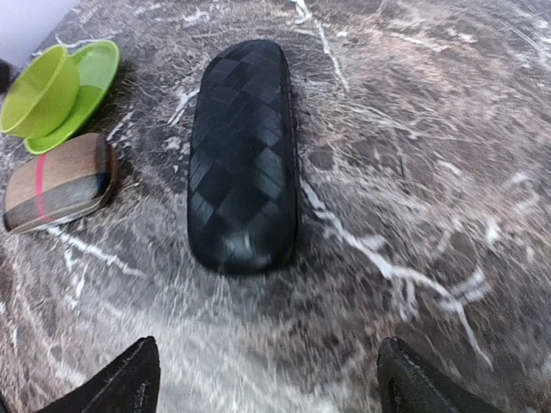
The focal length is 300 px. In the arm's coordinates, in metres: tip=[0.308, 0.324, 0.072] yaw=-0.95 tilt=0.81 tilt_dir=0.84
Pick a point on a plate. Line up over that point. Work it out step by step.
Plate: at (98, 59)
Where the gripper would land: (294, 338)
Gap right in the picture ~ -0.206 m
Gap up in the picture ~ 0.263 m
Picture right, in the arm's axes = (cos(yaw), sin(yaw)) = (cos(-0.95), sin(-0.95)) = (0.582, -0.813)
Picture up, in the arm's axes = (-sin(yaw), cos(yaw)) = (0.813, 0.582)
Move = gap right * picture right + gap up * picture up = -0.206 * (0.582, -0.813) + 0.263 * (0.813, 0.582) = (0.094, 0.321) m
New position = tip + move = (0.308, 0.324) + (0.094, 0.321) = (0.402, 0.645) m
Length of the move = sqrt(0.094**2 + 0.321**2) = 0.334 m
Lined up to begin with (within 0.02 m)? 0.334 >= 0.02, so no
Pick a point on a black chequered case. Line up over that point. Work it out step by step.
Black chequered case: at (244, 182)
Where the gripper would land: (294, 338)
Gap right in the picture ~ -0.018 m
Gap up in the picture ~ 0.077 m
Picture right, in the arm's axes = (cos(yaw), sin(yaw)) = (cos(-0.95), sin(-0.95)) = (0.582, -0.813)
Picture up, in the arm's axes = (-sin(yaw), cos(yaw)) = (0.813, 0.582)
Move = gap right * picture right + gap up * picture up = -0.018 * (0.582, -0.813) + 0.077 * (0.813, 0.582) = (0.052, 0.059) m
New position = tip + move = (0.308, 0.324) + (0.052, 0.059) = (0.360, 0.383) m
Length of the move = sqrt(0.052**2 + 0.059**2) = 0.079 m
Lined up to begin with (within 0.02 m)? 0.079 >= 0.02, so no
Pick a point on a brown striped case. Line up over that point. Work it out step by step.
Brown striped case: at (60, 187)
Where the gripper would land: (294, 338)
Gap right in the picture ~ -0.167 m
Gap up in the picture ~ 0.093 m
Picture right, in the arm's axes = (cos(yaw), sin(yaw)) = (cos(-0.95), sin(-0.95)) = (0.582, -0.813)
Picture up, in the arm's axes = (-sin(yaw), cos(yaw)) = (0.813, 0.582)
Move = gap right * picture right + gap up * picture up = -0.167 * (0.582, -0.813) + 0.093 * (0.813, 0.582) = (-0.022, 0.190) m
New position = tip + move = (0.308, 0.324) + (-0.022, 0.190) = (0.286, 0.514) m
Length of the move = sqrt((-0.022)**2 + 0.190**2) = 0.191 m
Lined up to begin with (within 0.02 m)? 0.191 >= 0.02, so no
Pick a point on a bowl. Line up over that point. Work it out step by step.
Bowl: at (40, 98)
Where the gripper would land: (294, 338)
Gap right in the picture ~ -0.214 m
Gap up in the picture ~ 0.179 m
Picture right, in the arm's axes = (cos(yaw), sin(yaw)) = (cos(-0.95), sin(-0.95)) = (0.582, -0.813)
Picture up, in the arm's axes = (-sin(yaw), cos(yaw)) = (0.813, 0.582)
Move = gap right * picture right + gap up * picture up = -0.214 * (0.582, -0.813) + 0.179 * (0.813, 0.582) = (0.021, 0.278) m
New position = tip + move = (0.308, 0.324) + (0.021, 0.278) = (0.329, 0.602) m
Length of the move = sqrt(0.021**2 + 0.278**2) = 0.279 m
Lined up to begin with (within 0.02 m)? 0.279 >= 0.02, so no
